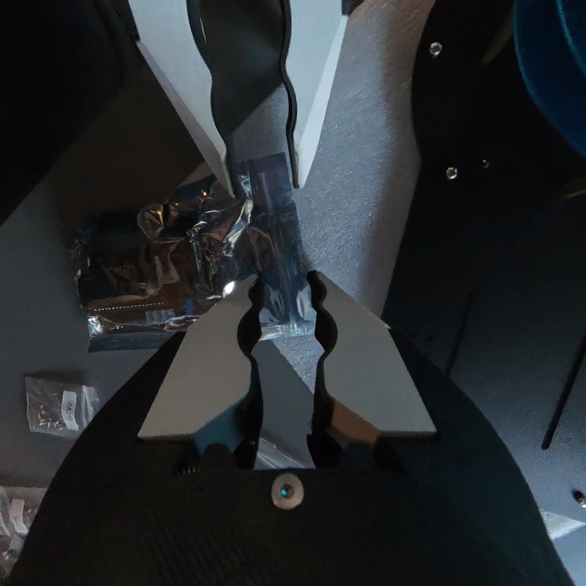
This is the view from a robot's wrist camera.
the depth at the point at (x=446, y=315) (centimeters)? 14 cm
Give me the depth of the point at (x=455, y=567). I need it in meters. 0.04 m
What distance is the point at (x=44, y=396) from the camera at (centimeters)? 20 cm
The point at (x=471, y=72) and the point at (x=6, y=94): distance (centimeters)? 26 cm
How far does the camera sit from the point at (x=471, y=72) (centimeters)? 13 cm
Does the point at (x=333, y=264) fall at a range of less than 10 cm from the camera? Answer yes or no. No
